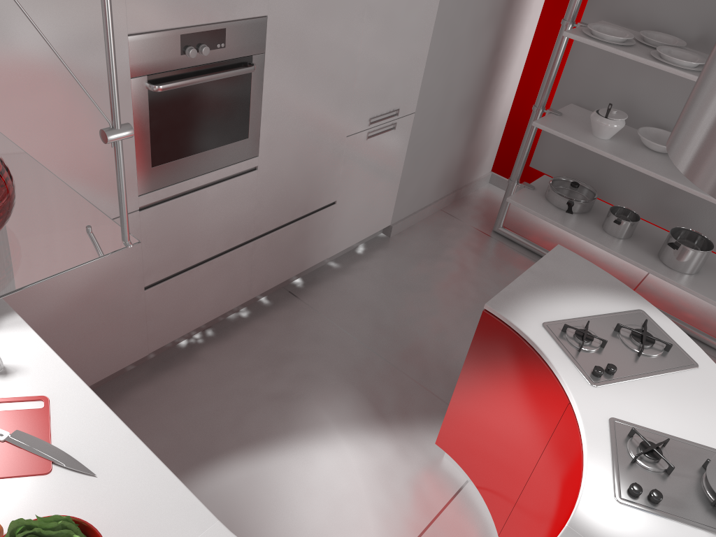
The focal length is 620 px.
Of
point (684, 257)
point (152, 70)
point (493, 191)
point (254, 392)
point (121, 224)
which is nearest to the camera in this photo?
point (121, 224)

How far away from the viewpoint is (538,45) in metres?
4.27

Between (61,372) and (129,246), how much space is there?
92 cm

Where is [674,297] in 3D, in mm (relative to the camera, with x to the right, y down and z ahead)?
(2044, 187, 4005)

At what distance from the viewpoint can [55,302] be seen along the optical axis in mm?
2263

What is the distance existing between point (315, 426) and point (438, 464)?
0.56 m

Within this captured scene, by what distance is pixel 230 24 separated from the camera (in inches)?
88.7

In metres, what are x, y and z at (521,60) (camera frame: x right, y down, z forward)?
(1.14, -1.45, 4.31)

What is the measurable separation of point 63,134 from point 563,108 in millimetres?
2935

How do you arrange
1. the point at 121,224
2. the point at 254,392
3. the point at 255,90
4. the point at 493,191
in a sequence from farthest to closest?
the point at 493,191 → the point at 254,392 → the point at 255,90 → the point at 121,224

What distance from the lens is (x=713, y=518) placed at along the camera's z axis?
1.60 meters

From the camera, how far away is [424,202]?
166 inches

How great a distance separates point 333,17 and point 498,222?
6.78 ft

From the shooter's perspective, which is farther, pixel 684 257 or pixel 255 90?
pixel 684 257

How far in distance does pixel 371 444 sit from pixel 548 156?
8.08 feet

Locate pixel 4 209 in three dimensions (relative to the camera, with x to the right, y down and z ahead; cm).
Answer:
(-48, -8, 84)

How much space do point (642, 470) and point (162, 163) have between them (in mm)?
1891

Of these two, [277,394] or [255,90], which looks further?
[277,394]

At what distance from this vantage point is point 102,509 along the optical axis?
137 cm

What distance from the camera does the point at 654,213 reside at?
3.88 m

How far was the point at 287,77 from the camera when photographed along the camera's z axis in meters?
2.62

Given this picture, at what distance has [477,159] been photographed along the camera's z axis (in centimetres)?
457
